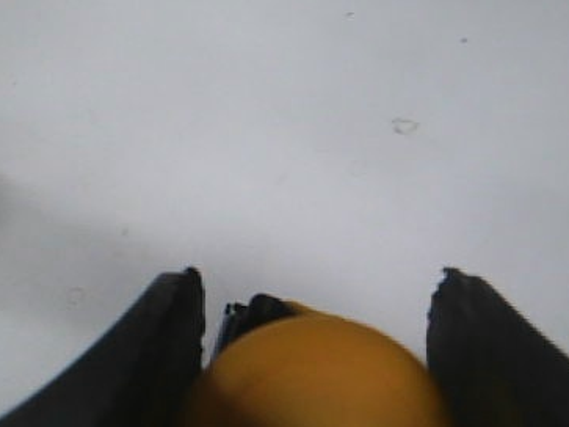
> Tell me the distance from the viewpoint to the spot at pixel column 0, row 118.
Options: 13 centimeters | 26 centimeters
26 centimeters
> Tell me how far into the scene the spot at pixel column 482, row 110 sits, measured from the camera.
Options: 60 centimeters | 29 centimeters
29 centimeters
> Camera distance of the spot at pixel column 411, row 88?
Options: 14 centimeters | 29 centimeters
29 centimeters
